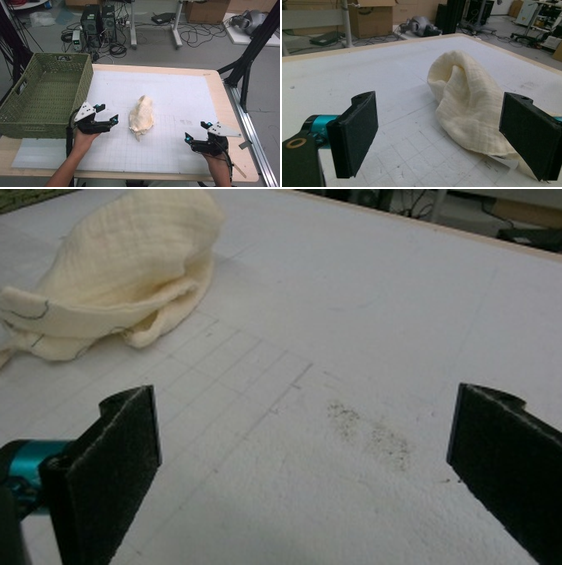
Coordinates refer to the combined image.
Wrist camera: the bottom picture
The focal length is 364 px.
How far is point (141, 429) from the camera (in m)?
0.092
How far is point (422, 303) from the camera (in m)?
0.283
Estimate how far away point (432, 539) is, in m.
0.155
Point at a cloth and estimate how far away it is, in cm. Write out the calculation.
Location: (118, 272)
Opposite edges: (67, 237), (140, 347)
Apparent span = sqrt((140 - 67)**2 + (347 - 237)**2) = 132 px
Physical span ~ 8.4 cm
Distance from the camera = focal length * physical span / apparent span = 364 * 8.4 / 132 = 23.2 cm
